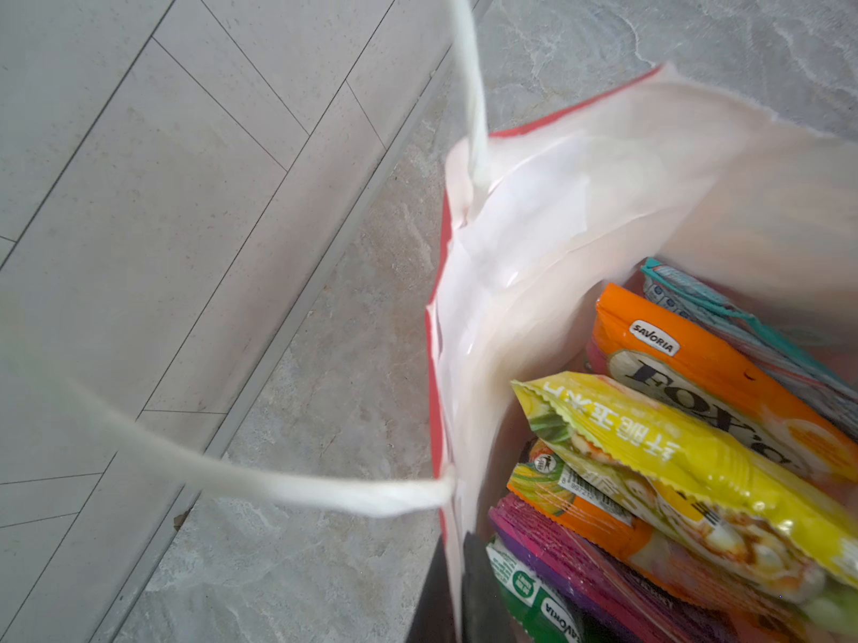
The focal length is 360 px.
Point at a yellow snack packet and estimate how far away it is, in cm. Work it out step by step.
Position in the image: (673, 470)
Opposite edges: (708, 558), (766, 460)
Span in the image = sqrt((766 - 708)^2 + (558 - 460)^2) = 114 px
Physical span ≈ 4.1 cm
Distance from the camera = focal length * physical span / span in the image = 360 * 4.1 / 114 = 12.9 cm
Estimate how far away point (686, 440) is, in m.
0.138
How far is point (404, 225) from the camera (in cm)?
37.0
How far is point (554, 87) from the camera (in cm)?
36.6
